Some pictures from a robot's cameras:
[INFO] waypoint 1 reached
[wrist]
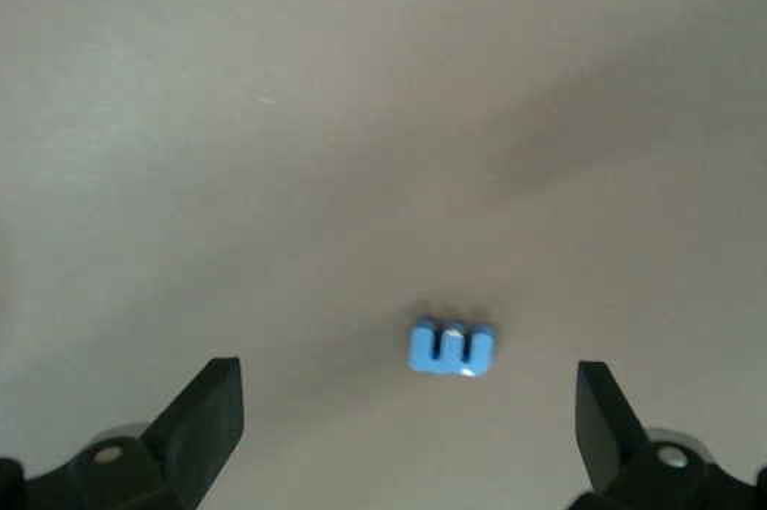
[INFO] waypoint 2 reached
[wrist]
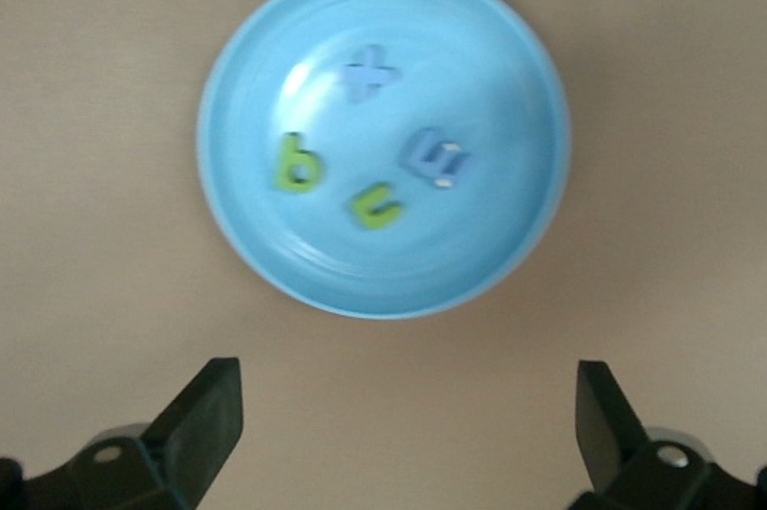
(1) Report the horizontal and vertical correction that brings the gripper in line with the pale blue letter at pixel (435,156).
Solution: Right: 0.2 inches; up: 2.3 inches.
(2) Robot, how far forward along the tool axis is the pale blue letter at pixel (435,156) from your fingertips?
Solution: 7.1 inches.
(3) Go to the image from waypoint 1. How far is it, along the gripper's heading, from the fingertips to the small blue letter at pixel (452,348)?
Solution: 3.7 inches.
